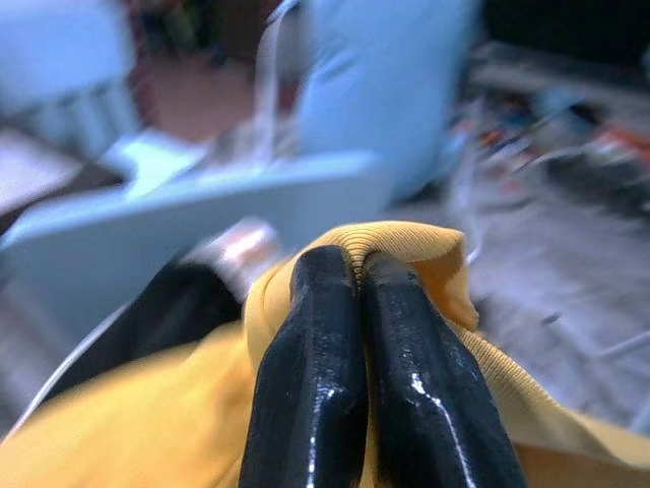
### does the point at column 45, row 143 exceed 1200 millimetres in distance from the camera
Nope.

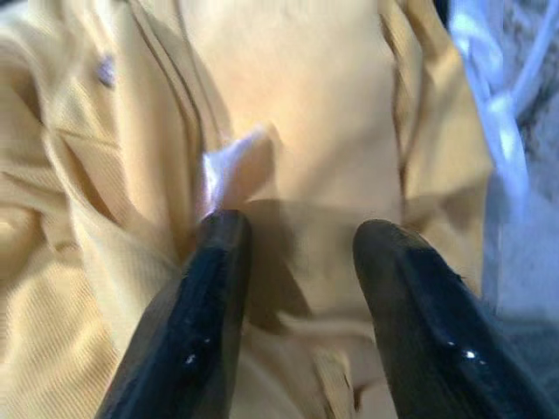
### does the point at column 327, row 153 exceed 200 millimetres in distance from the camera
Nope.

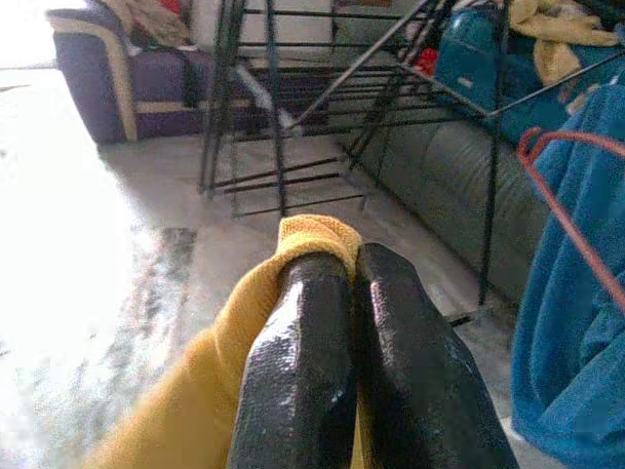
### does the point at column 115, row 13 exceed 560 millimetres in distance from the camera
Yep.

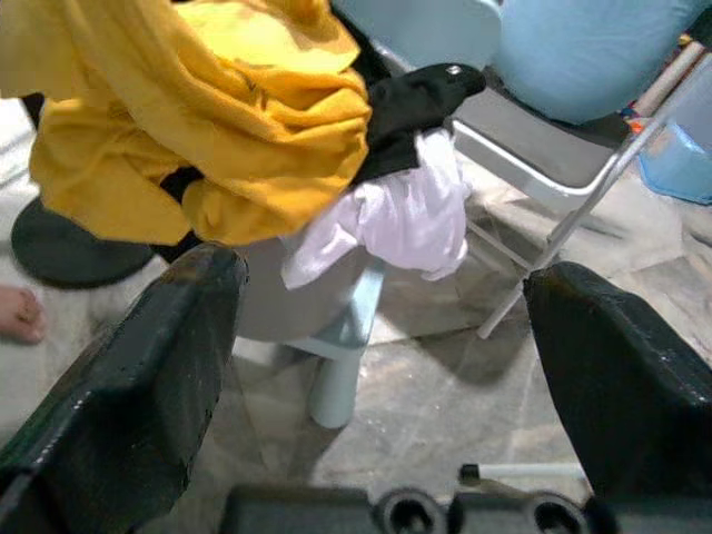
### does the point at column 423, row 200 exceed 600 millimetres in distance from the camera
Nope.

